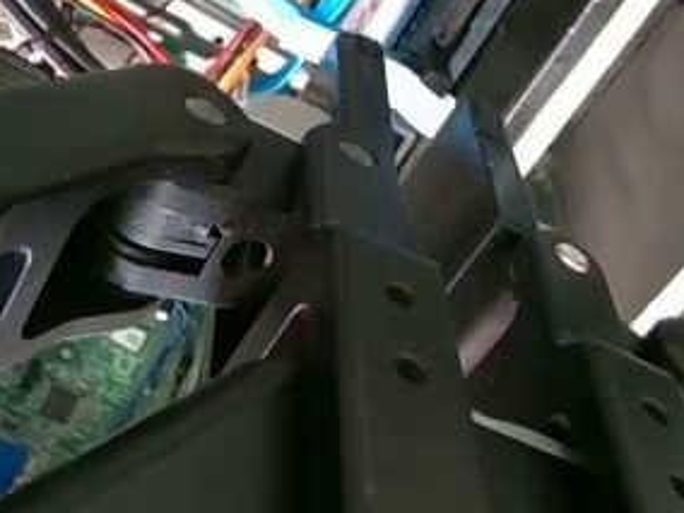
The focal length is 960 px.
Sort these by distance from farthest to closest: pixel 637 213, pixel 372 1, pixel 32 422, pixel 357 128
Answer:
pixel 32 422
pixel 637 213
pixel 372 1
pixel 357 128

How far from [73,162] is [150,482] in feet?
0.12

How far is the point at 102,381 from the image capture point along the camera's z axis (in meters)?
0.43

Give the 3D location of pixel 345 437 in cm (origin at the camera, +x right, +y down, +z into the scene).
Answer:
(0.0, 1.4, 7.5)

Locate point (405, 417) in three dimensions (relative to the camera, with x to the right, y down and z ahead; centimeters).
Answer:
(0.5, 1.3, 7.8)

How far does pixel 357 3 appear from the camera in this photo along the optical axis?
0.746 ft

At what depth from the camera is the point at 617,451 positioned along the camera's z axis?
3.50 inches

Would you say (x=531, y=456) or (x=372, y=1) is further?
(x=372, y=1)

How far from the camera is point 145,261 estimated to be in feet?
0.35

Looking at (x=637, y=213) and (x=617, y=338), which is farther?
(x=637, y=213)

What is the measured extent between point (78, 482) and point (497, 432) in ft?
0.14

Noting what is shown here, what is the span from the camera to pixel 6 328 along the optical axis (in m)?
0.10

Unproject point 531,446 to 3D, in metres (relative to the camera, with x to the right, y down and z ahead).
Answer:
(0.018, 0.018, 0.095)

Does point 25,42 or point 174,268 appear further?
point 25,42

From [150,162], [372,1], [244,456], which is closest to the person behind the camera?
[244,456]

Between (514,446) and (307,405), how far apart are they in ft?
0.07

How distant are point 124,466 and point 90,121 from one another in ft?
0.13

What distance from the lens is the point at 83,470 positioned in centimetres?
7.1

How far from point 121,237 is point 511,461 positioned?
1.88 inches

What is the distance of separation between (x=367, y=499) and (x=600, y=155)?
0.878 ft

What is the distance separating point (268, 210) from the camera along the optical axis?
0.377ft

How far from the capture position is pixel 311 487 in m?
0.08

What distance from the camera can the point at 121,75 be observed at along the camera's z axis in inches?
4.24
